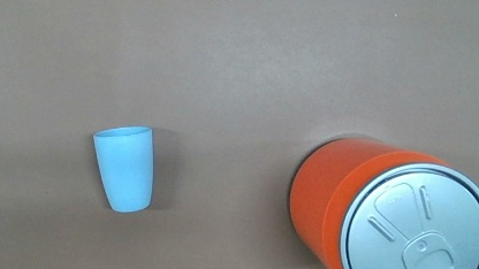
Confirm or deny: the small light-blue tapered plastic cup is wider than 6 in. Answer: no
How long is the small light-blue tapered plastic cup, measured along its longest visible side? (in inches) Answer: close to 4.7 in
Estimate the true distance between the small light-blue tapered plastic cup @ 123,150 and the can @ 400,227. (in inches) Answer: I get 13.3 in.
